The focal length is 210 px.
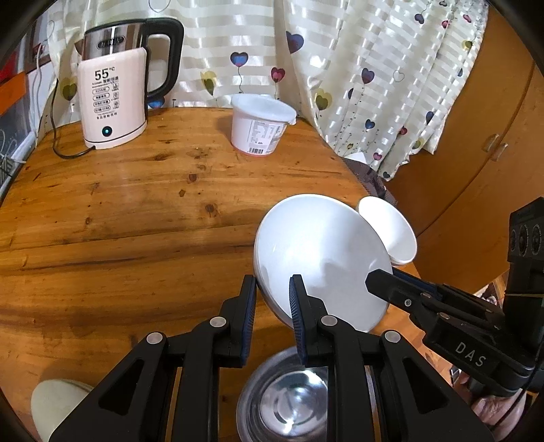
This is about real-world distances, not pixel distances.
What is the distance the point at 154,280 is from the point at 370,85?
856 mm

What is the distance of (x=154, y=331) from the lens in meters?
0.158

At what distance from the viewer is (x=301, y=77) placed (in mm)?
422

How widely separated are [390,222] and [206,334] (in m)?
0.307

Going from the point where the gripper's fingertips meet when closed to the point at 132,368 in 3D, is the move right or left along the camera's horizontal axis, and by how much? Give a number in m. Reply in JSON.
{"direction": "left", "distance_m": 0.048}

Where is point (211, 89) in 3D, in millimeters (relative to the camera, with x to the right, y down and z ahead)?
(-154, -361, 442)

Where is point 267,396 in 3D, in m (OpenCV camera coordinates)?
(-0.003, 0.150, 0.141)

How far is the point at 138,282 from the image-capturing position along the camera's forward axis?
0.588 feet

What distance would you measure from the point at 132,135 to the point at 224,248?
0.957ft

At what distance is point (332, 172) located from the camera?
408 millimetres

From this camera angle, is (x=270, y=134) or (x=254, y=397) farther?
(x=270, y=134)

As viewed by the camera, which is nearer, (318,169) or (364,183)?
(318,169)

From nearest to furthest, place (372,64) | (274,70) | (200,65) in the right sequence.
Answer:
(200,65)
(274,70)
(372,64)

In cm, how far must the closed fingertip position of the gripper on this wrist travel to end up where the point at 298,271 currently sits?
4.0

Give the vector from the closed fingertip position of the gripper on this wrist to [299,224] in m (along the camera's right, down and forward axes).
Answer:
(0.024, -0.038, 0.036)

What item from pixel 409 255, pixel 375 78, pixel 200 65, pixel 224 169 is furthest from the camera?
pixel 375 78

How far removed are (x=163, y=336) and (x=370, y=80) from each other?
86.6 cm

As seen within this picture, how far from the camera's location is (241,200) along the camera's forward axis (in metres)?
0.287

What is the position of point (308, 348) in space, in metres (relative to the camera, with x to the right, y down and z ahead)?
(0.014, 0.044, 0.067)

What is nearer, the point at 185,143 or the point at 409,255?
the point at 409,255

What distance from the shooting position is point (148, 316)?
16.4cm

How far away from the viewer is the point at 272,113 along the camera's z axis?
300 millimetres

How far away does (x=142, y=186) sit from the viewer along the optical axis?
25.1 centimetres

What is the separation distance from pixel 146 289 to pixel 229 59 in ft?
1.772

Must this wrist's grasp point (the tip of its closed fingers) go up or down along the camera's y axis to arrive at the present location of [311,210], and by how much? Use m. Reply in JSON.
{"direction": "up", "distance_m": 0.049}

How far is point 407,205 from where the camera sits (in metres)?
0.858

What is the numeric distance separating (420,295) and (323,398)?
14.4 cm
